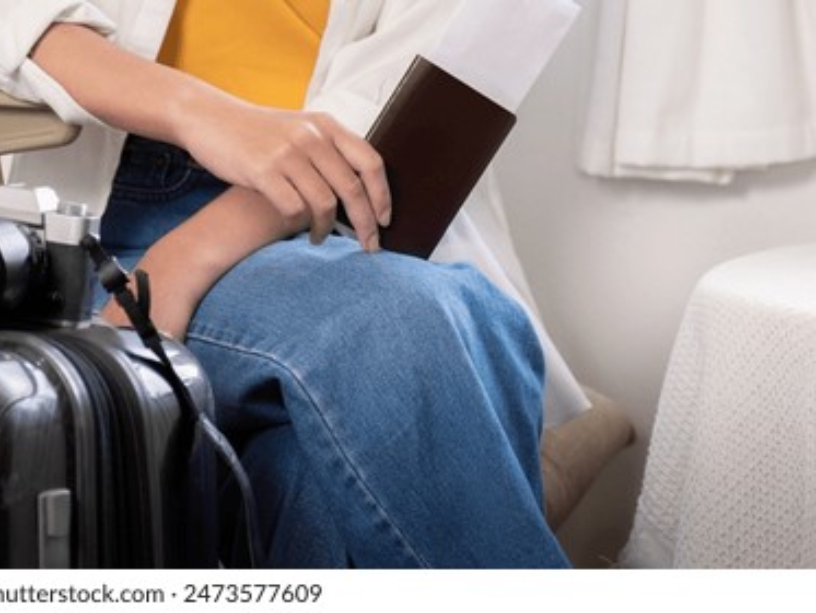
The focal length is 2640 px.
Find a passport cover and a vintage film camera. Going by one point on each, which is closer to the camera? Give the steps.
Passport cover: pixel (434, 152), depth ≈ 186.4 cm
Vintage film camera: pixel (1, 259), depth ≈ 160.7 cm
Compare the depths: 160.7 < 186.4
Closer to the camera: vintage film camera
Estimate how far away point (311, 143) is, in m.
1.835
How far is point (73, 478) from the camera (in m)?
1.559
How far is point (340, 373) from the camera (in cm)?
176.9
